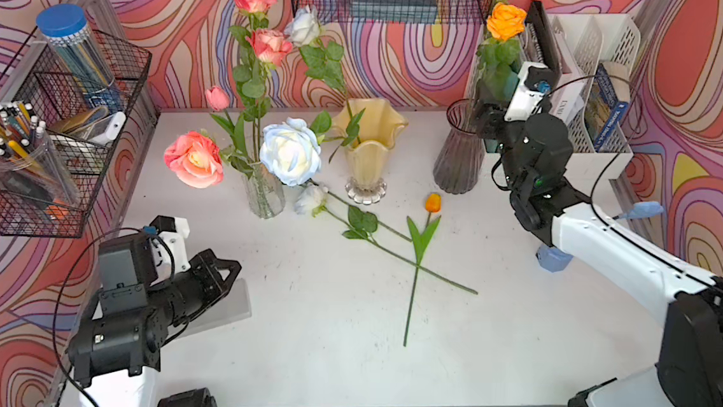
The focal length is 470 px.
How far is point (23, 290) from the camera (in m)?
0.80
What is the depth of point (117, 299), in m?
0.53
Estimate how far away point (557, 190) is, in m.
0.66
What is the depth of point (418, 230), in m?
0.99
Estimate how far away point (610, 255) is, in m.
0.54
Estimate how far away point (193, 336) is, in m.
0.87
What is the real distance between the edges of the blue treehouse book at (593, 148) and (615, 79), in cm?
16.1
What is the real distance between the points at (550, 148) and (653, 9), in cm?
64.9
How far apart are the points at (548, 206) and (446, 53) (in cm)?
61.5
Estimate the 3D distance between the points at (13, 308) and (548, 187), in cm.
87.6
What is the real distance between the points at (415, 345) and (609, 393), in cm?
33.5
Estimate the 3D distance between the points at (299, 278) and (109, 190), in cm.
49.5
